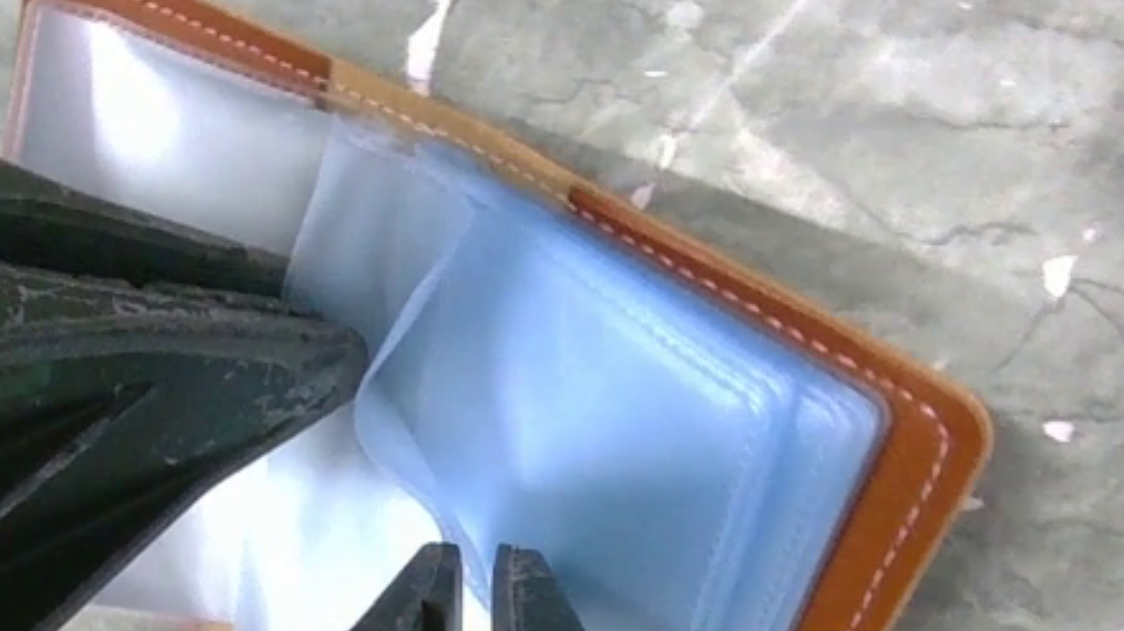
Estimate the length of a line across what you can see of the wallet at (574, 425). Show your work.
Real size ≈ 14.3 cm
Opposite edges: (11, 113), (900, 606)
Size in pixels = sqrt((900 - 11)^2 + (606 - 113)^2) = 1017 px
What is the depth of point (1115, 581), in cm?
12.7
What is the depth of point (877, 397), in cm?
12.8
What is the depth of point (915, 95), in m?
0.122
